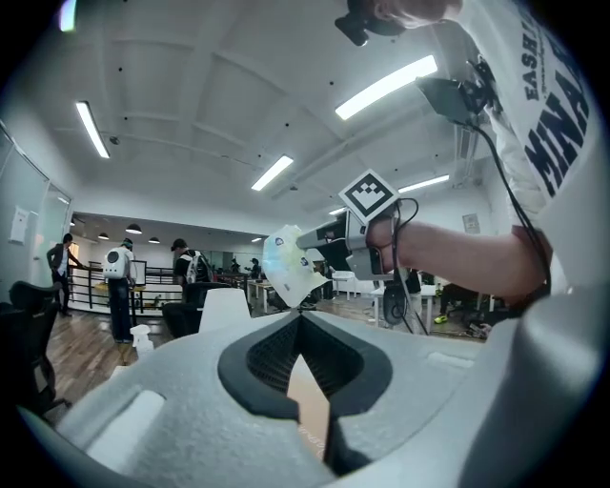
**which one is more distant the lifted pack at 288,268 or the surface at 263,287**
the surface at 263,287

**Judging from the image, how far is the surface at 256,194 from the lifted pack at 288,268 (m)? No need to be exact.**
4.5 m

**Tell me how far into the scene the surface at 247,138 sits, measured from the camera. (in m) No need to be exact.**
2.5 m

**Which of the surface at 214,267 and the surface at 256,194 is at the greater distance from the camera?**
the surface at 214,267

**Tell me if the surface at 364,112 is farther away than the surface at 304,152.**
no

